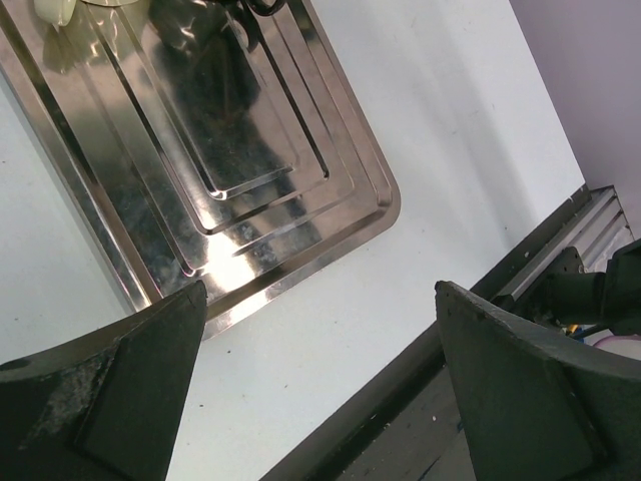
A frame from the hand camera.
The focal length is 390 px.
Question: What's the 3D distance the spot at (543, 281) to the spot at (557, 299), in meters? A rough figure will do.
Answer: My estimate is 0.03 m.

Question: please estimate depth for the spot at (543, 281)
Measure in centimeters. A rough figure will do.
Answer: 50 cm, roughly.

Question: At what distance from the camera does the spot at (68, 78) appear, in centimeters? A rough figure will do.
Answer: The depth is 26 cm.

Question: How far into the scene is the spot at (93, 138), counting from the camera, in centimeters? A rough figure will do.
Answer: That's 26 cm.

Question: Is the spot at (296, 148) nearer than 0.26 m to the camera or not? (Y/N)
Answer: N

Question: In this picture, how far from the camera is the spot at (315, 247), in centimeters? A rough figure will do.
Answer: It's about 34 cm away.

